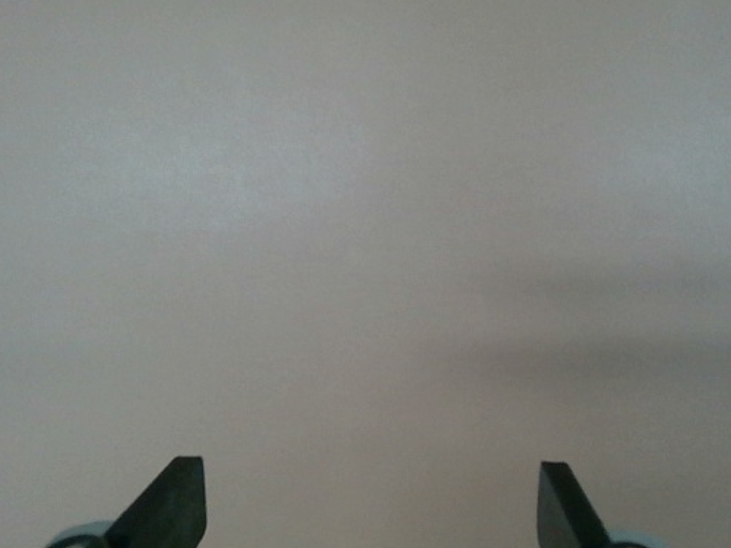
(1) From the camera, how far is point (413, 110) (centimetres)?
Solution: 59.7 centimetres
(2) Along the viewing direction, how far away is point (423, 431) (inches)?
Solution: 24.6 inches
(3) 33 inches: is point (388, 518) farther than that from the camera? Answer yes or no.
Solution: No
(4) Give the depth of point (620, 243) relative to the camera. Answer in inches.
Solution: 23.2 inches
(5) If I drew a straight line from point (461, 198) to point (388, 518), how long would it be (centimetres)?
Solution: 36.8 centimetres
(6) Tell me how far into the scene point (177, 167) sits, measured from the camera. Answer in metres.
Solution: 0.623 metres
